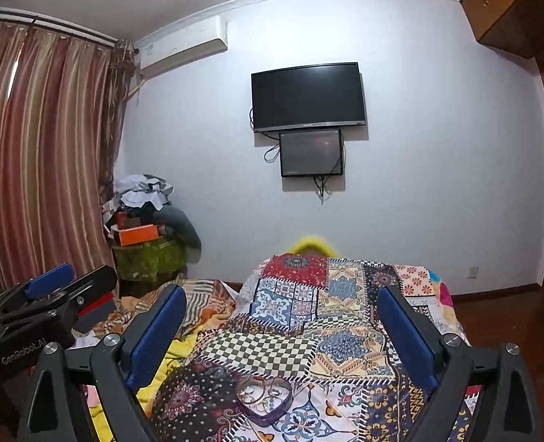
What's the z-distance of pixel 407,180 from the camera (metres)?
1.406
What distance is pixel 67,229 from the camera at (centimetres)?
136.0
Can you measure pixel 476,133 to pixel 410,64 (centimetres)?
66.1
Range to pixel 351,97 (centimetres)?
135.0
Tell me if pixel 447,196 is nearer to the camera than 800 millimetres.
No.
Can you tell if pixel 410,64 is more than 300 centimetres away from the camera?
No.
